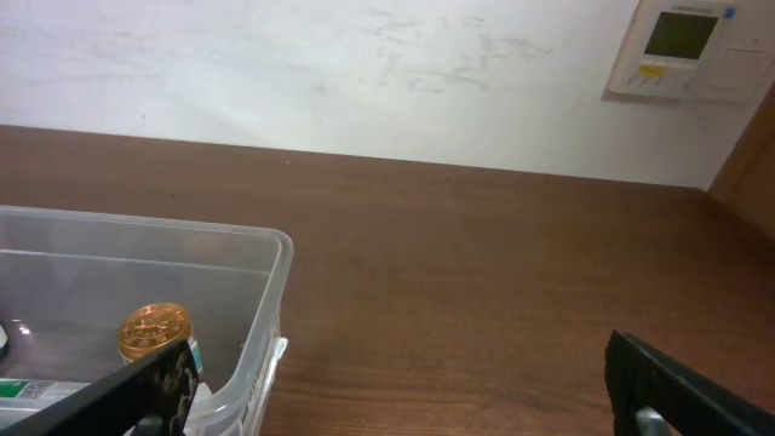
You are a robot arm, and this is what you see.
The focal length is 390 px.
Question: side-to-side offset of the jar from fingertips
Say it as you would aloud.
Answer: Fourteen centimetres left

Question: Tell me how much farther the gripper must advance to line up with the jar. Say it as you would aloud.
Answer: Twelve centimetres

